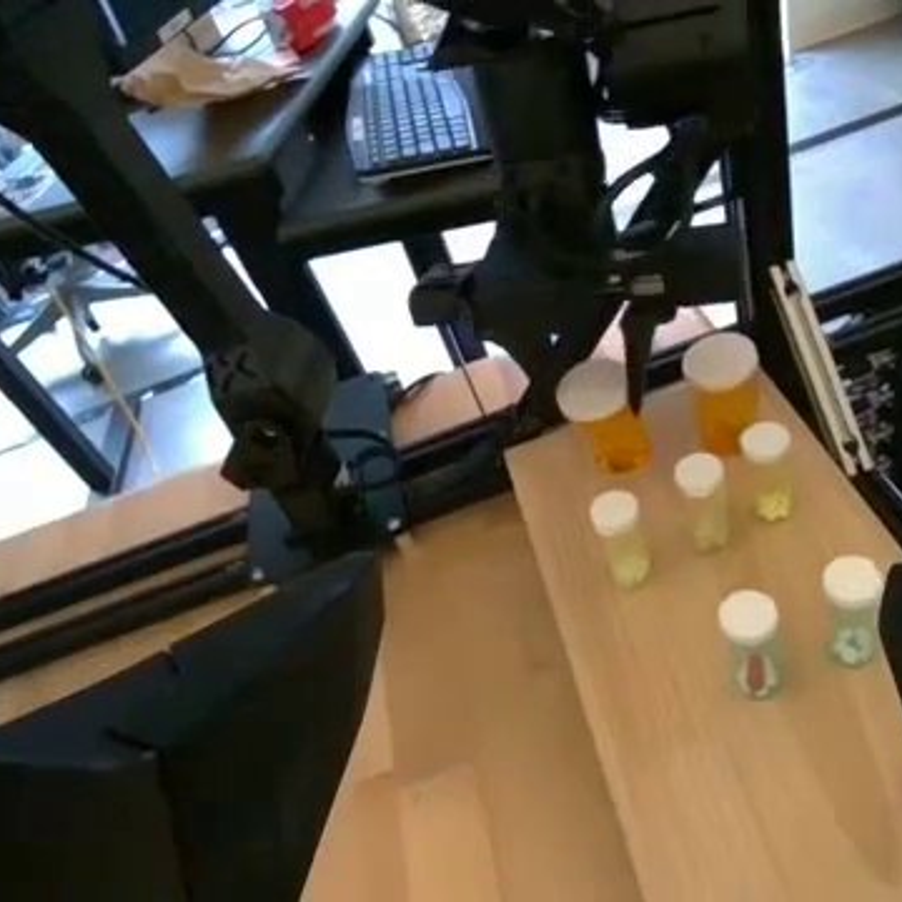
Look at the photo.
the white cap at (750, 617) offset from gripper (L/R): Right by 8 centimeters
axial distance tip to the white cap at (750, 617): 23 centimeters
